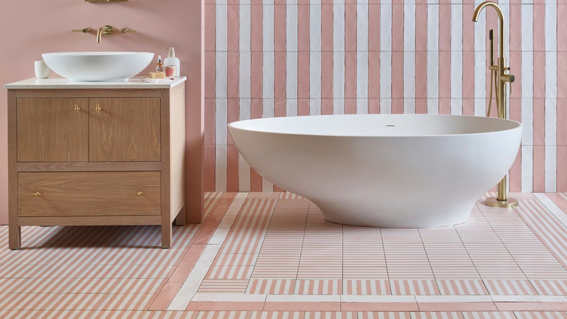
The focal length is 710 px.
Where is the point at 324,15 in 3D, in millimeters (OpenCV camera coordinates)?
(249, -877, 4328)

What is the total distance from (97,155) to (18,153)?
1.14 feet

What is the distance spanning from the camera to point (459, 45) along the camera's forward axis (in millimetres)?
4312

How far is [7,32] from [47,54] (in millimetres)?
544

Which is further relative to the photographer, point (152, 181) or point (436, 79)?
point (436, 79)

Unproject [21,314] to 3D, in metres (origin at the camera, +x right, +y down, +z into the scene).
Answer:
(-0.87, 0.52, 2.38)

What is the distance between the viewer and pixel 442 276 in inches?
108

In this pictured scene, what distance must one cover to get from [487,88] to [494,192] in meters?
0.65

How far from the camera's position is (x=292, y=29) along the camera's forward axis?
4.36m

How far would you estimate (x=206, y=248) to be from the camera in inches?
126

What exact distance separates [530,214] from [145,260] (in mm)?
2086

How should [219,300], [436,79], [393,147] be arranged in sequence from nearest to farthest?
[219,300], [393,147], [436,79]

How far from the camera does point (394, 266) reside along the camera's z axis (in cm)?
289

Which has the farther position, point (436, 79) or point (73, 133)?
point (436, 79)

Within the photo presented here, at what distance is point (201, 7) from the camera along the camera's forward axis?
141 inches

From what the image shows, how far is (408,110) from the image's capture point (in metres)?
4.38

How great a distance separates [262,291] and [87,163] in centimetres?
110

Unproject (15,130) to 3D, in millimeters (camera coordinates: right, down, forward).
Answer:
(-1187, -128, 3154)

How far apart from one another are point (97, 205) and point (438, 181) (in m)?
1.55

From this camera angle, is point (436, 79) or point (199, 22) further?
point (436, 79)

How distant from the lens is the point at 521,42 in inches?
169

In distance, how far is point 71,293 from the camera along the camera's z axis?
8.48ft

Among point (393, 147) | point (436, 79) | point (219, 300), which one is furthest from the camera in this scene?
point (436, 79)
